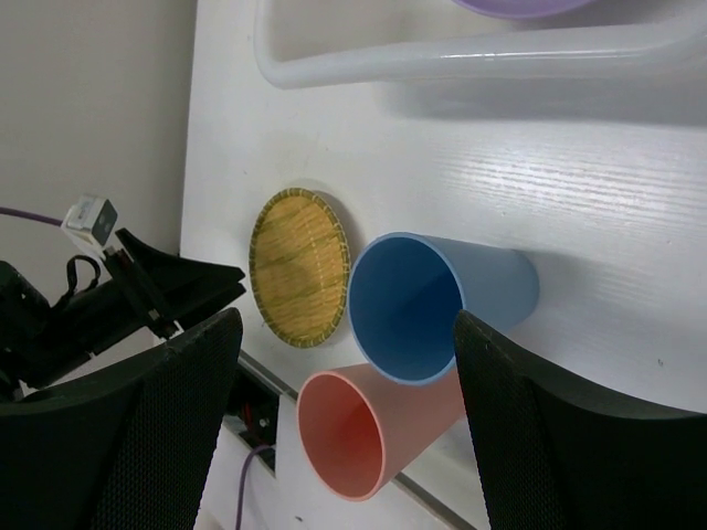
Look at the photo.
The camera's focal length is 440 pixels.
Reading the image line by line, starting at the top like a page of text, which of the blue cup @ (411,284) or the red cup @ (359,436) comes earlier?
Answer: The blue cup.
A horizontal line sweeps down the photo from the top edge. Which of the blue cup @ (411,284) or the red cup @ (359,436) does it touch first?
Answer: The blue cup.
